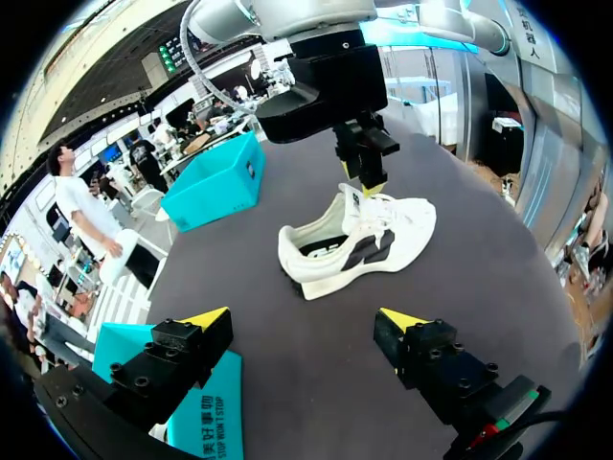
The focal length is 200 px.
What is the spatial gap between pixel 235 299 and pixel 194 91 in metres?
7.454

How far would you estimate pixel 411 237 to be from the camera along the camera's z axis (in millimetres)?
289

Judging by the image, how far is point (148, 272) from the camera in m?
1.270

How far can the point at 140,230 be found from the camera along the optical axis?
9.831ft

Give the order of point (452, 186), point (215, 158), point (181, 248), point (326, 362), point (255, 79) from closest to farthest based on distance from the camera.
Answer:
point (326, 362), point (452, 186), point (181, 248), point (215, 158), point (255, 79)

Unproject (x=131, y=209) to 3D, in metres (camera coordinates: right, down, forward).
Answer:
(-4.759, -0.699, 4.036)

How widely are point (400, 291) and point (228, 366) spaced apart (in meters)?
0.289

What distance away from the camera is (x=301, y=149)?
771 millimetres

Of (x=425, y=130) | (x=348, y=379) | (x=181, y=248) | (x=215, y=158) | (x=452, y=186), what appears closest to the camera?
(x=348, y=379)

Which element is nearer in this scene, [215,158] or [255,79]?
[215,158]

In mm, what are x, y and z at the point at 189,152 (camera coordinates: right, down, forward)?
(-1280, -907, 1852)

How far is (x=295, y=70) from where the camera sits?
0.135 metres

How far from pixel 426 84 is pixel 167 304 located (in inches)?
113.16

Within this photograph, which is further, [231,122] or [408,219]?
[231,122]

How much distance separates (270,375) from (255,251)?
268 millimetres

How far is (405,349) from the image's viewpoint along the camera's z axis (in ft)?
0.227

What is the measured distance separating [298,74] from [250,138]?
605mm

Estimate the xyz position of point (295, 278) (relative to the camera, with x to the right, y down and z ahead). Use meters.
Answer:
(-0.014, 0.066, 0.303)

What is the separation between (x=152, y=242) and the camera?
7.957ft

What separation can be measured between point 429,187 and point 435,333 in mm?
464

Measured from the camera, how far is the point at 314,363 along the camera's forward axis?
0.822ft

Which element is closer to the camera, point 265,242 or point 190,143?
point 265,242

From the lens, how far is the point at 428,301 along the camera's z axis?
10.16 inches
